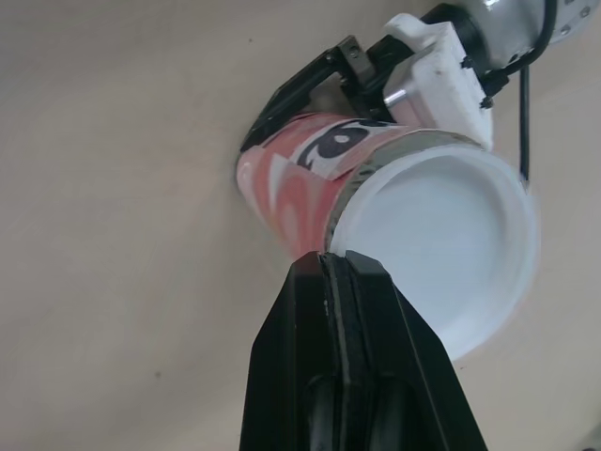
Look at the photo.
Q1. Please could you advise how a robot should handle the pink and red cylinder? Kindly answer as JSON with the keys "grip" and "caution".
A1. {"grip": "hold it around its curved side with gentle, steady pressure", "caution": "avoid squeezing hard enough to dent the wall or tear the printed wrapping"}

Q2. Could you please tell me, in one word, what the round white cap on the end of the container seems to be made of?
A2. Plastic

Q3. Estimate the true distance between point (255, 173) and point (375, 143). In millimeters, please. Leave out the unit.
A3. 93

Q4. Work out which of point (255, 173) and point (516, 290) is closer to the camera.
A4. point (516, 290)

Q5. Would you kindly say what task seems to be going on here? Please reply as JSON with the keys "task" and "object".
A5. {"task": "one robot gripper holds the container while another is positioned at the rim of its lid, possibly to open or close it", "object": "cylindrical container with a white lid"}

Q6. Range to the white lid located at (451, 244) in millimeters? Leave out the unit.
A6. 121

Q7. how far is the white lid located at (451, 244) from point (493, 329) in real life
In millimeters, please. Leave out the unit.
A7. 33

